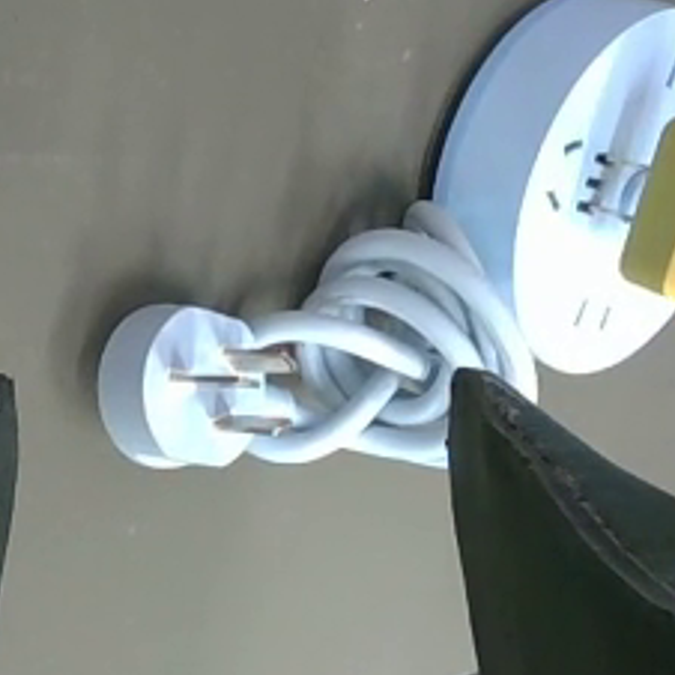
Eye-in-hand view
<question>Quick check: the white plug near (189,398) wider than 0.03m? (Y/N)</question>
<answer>Y</answer>
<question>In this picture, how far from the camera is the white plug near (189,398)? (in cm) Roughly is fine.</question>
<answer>approx. 25cm</answer>
